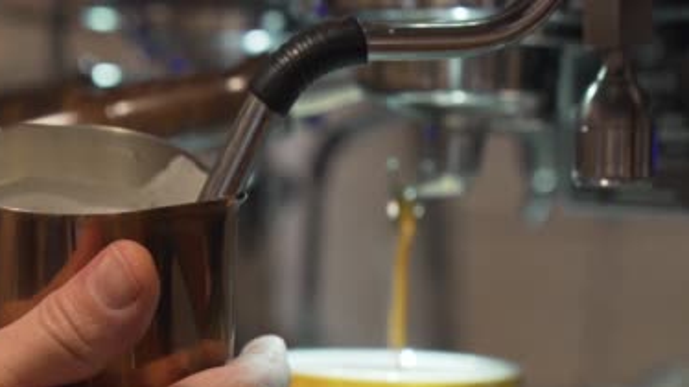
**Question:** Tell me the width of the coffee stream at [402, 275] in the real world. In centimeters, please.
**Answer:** 0.6 centimeters

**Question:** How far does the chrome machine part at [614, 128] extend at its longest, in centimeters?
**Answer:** close to 4.7 centimeters

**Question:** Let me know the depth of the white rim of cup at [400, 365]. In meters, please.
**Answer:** Its depth is about 0.798 meters.

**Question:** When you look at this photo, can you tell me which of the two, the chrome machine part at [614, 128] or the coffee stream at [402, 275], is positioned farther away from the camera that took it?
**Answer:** I think the coffee stream.

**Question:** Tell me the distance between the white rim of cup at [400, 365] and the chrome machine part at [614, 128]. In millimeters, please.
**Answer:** approx 163 millimeters

